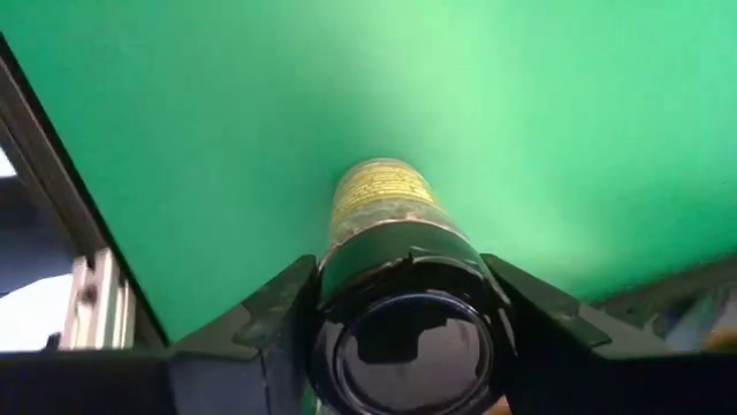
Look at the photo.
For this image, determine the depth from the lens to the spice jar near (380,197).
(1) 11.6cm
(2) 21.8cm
(1) 11.6cm
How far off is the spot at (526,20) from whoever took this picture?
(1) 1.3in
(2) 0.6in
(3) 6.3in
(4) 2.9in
(3) 6.3in
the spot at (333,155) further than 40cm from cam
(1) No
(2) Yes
(1) No
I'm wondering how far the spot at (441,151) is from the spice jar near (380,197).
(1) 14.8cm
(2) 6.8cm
(2) 6.8cm
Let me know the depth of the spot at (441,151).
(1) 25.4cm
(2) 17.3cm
(2) 17.3cm
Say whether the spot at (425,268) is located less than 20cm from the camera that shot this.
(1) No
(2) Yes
(2) Yes
